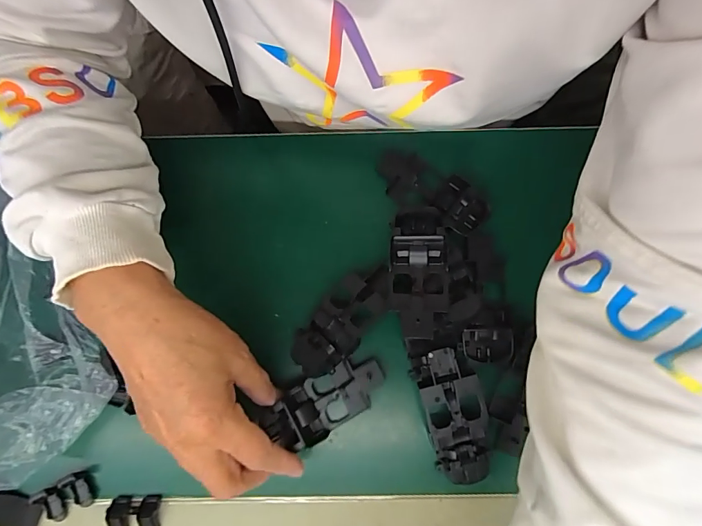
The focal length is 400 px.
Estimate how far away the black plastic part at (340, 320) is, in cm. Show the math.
Edges: (386, 265), (303, 372)
True size ≈ 10.5 cm
Apparent size = √((386 − 303)² + (372 − 265)²) = 135 px
Depth = focal length × true size ÷ apparent size = 400 × 10.5 ÷ 135 = 31.1 cm
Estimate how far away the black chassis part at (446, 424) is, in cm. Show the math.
Edges: (440, 348), (473, 484)
True size ≈ 10.4 cm
Apparent size = √((473 − 440)² + (484 − 348)²) = 140 px
Depth = focal length × true size ÷ apparent size = 400 × 10.4 ÷ 140 = 29.7 cm
